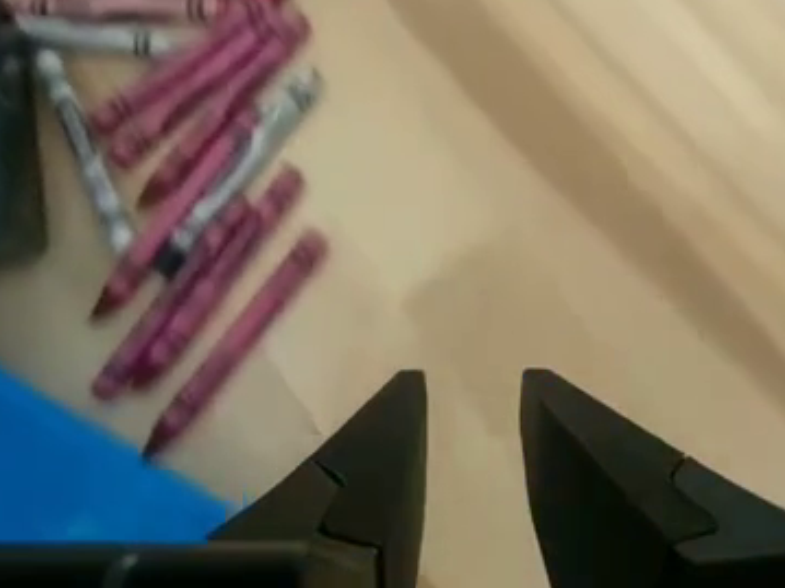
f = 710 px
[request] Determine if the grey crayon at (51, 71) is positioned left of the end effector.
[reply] Yes.
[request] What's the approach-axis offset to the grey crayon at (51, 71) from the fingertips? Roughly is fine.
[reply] 0.17 m.
